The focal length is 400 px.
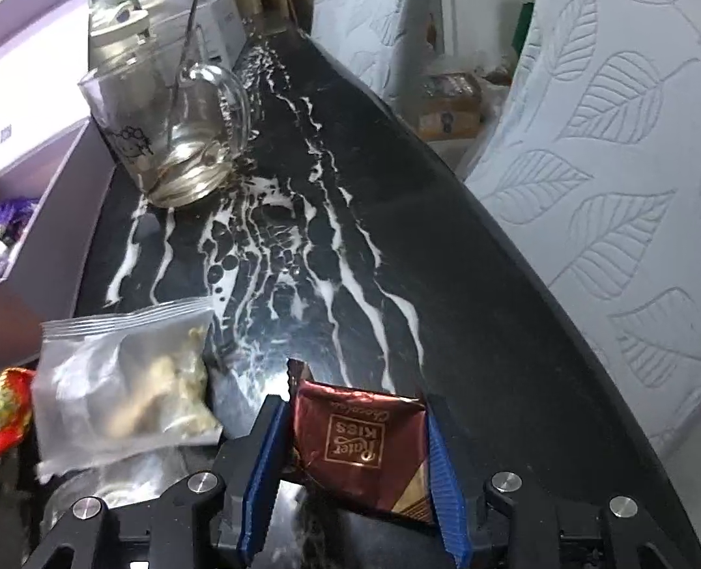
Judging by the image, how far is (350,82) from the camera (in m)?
0.362

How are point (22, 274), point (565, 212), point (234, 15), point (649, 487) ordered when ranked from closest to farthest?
1. point (649, 487)
2. point (22, 274)
3. point (565, 212)
4. point (234, 15)

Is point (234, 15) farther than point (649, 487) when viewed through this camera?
Yes

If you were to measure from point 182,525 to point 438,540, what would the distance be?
0.279 feet

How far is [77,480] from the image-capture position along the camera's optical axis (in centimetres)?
13.4

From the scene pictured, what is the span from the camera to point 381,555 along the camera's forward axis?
10.7 centimetres

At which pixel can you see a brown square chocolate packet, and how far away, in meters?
(363, 441), 0.107 meters

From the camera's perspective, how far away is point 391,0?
46.8 centimetres

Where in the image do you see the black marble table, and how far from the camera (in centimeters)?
(350, 258), 19.7 centimeters

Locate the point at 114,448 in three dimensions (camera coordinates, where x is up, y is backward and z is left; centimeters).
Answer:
(-5.8, -11.8, 8.5)

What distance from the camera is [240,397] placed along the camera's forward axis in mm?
154

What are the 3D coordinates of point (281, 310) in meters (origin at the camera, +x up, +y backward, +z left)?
(-0.012, -0.181, 0.032)

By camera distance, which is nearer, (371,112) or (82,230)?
(82,230)

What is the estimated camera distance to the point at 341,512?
0.391ft

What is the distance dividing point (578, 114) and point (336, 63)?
10.71 inches

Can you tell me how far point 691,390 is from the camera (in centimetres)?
25.0

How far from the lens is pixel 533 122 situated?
40.0 centimetres

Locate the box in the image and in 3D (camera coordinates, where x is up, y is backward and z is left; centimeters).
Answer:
(38,226), at (3.7, -18.5, 18.7)

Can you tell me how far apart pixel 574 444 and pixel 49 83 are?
50.2cm

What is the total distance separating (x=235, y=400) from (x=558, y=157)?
15.41 inches
